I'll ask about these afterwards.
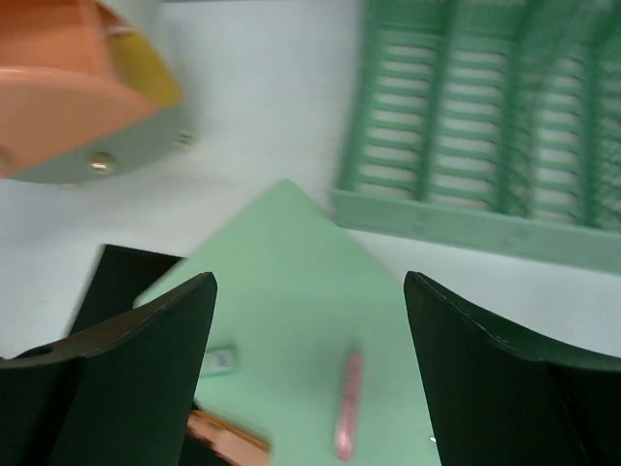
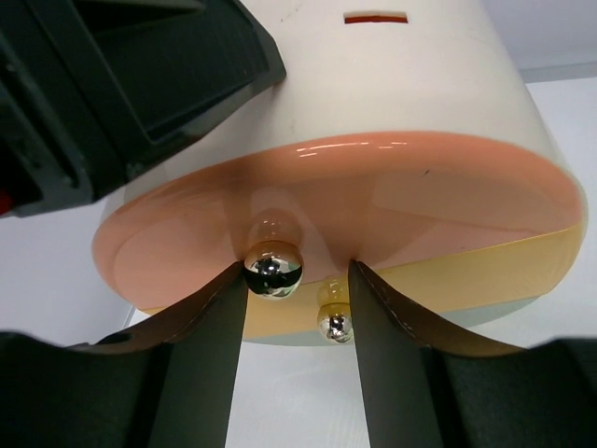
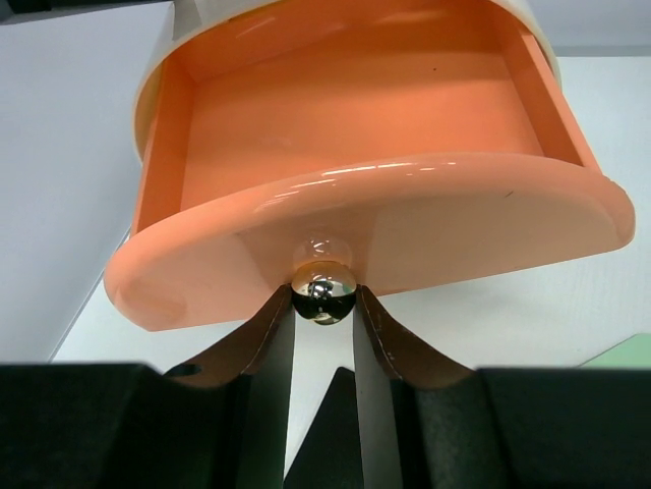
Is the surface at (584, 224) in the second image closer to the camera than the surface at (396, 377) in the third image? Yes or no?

No

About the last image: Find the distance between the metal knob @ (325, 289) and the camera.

0.130 m

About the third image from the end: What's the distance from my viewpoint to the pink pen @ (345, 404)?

0.343 m

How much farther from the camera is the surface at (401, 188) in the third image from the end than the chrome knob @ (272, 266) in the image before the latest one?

0.280 m

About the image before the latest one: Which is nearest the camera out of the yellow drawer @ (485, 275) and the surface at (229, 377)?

The surface at (229, 377)

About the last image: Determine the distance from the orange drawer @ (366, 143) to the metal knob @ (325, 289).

0.090 m

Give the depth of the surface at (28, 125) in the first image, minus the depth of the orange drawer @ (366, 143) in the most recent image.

0.037 m

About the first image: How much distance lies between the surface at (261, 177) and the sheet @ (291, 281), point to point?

0.133 m

